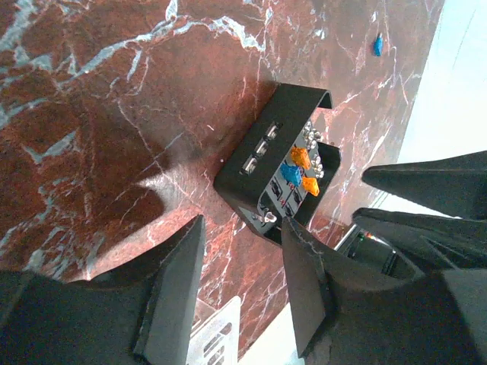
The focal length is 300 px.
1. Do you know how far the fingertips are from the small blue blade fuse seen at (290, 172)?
2.0 in away.
